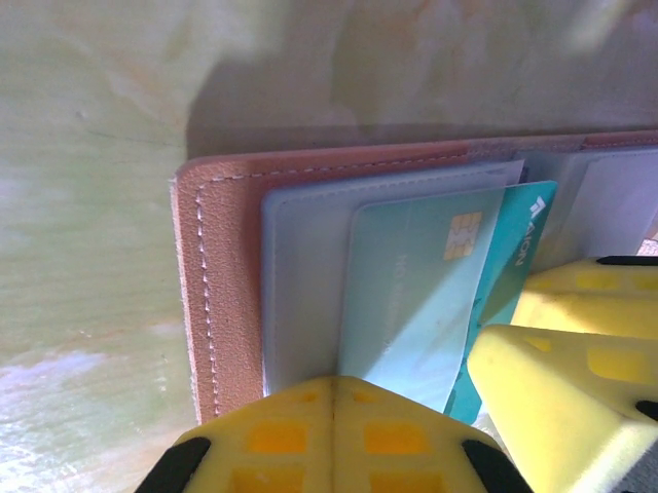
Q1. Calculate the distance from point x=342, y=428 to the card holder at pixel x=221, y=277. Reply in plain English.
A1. Straight-line distance, point x=342, y=428 to the card holder at pixel x=221, y=277: 1.3 inches.

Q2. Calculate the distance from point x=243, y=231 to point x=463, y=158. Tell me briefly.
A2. Straight-line distance, point x=243, y=231 to point x=463, y=158: 2.0 inches.

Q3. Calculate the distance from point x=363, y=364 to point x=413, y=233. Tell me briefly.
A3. Straight-line distance, point x=363, y=364 to point x=413, y=233: 1.3 inches.

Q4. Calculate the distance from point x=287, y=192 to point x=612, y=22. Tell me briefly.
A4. Straight-line distance, point x=287, y=192 to point x=612, y=22: 3.5 inches.

